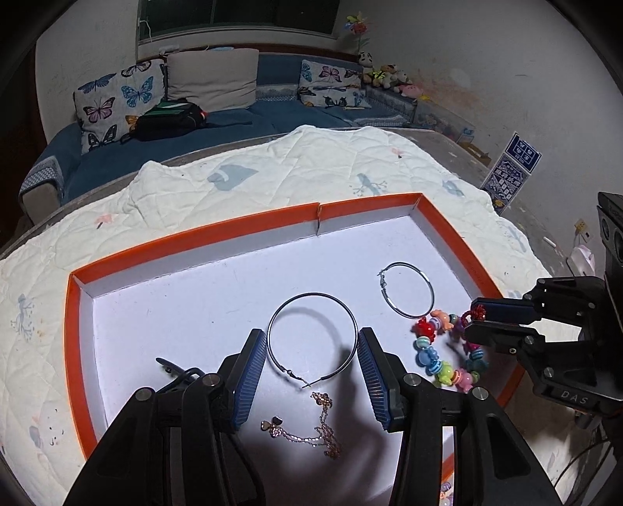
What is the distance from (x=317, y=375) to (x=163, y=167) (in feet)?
0.803

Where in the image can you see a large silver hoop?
(312, 335)

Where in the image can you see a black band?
(177, 372)

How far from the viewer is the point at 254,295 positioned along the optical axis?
0.147m

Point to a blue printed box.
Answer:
[510,173]

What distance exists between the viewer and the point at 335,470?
0.096 metres

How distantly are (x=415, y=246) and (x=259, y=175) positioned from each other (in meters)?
0.165

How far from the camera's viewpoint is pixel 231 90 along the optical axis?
3.732 ft

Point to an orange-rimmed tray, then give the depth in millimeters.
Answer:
[249, 230], 153 millimeters

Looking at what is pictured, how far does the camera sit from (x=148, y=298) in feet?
0.420

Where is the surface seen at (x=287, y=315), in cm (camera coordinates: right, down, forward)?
(-1.5, 2.7, 14.5)

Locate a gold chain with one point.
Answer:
(329, 439)

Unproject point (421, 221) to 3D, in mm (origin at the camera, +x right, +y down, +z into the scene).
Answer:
(110, -49, 219)

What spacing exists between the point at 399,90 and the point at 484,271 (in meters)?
2.098

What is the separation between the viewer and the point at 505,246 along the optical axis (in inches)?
9.47

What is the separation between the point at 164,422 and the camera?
0.059m

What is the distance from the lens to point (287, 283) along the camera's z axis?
157mm

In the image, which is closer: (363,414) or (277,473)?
(277,473)

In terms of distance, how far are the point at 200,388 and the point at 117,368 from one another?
3.27 inches

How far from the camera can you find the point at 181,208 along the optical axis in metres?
0.180

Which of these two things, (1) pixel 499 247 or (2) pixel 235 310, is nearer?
(2) pixel 235 310

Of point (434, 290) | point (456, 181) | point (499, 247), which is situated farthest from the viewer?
point (456, 181)
